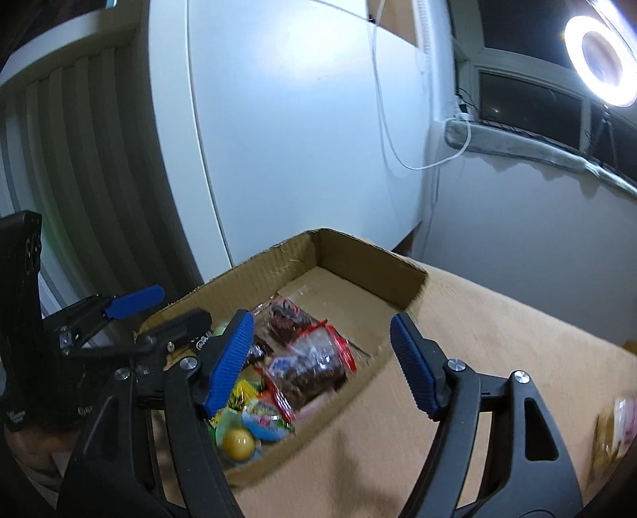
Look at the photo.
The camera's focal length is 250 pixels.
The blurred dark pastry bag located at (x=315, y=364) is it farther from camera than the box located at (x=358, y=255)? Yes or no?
No
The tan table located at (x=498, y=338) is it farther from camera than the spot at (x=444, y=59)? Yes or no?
No
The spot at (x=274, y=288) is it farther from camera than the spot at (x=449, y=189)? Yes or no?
No
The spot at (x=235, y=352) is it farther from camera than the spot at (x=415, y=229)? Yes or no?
No
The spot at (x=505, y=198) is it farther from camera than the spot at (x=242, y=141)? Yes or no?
Yes
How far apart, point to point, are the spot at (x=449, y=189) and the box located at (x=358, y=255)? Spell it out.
Fifty centimetres
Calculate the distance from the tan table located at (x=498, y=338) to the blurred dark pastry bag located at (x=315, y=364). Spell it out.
Twenty-one centimetres
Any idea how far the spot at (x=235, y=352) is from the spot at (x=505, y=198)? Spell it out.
Seventy-one centimetres
